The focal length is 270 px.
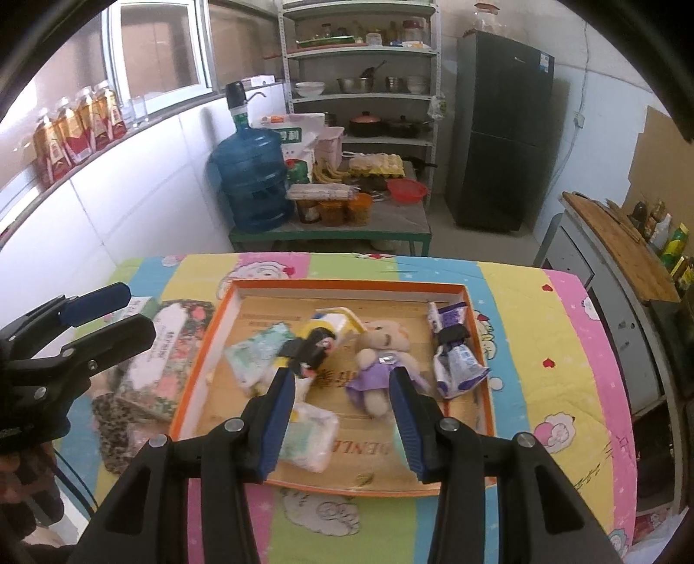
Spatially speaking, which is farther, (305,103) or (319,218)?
(305,103)

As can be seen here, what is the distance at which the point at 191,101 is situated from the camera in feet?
2.100

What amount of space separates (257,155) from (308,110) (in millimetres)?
1250

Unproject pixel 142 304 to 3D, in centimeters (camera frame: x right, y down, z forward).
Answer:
(-25.6, 0.1, 26.8)

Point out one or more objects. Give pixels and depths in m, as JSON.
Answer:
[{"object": "quilted table", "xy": [560, 382], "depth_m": 0.231}, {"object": "fuzzy teddy bear", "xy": [382, 352], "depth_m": 0.241}, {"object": "shallow orange-rimmed cardboard tray", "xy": [347, 284], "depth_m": 0.318}, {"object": "purple pouch", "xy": [453, 352], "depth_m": 0.239}]

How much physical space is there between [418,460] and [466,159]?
1858 millimetres

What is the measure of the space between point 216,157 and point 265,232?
363mm

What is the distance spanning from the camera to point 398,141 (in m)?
1.579

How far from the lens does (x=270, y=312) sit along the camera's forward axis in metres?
0.331

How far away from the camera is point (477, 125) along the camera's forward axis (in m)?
1.229

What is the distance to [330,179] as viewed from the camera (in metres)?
1.202

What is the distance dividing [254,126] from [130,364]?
1.190 metres

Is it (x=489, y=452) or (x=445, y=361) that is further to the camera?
(x=445, y=361)

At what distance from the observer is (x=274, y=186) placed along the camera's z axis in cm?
91.3

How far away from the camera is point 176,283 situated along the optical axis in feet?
1.285

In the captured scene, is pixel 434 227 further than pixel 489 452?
Yes

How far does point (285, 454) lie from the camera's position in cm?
19.7

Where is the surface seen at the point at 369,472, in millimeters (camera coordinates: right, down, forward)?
(23, 150, 202)
